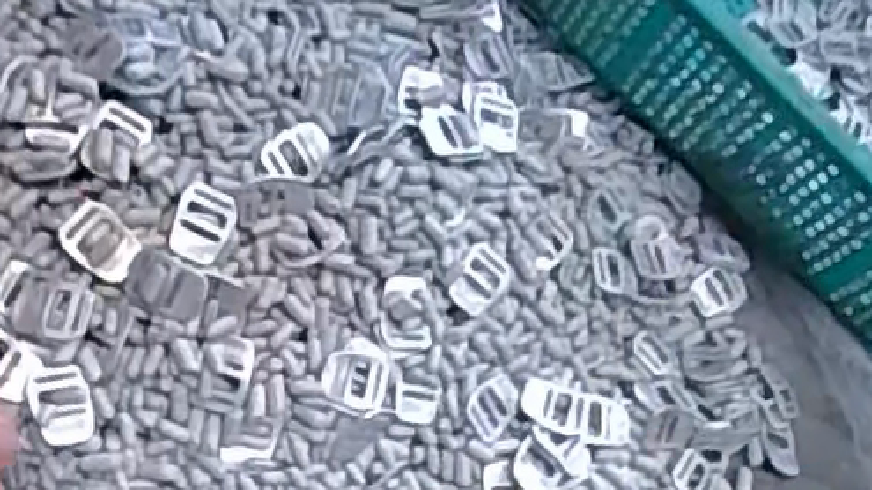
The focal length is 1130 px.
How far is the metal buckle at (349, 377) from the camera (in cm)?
60.4
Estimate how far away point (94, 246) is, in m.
0.558
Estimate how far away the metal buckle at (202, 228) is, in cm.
57.7
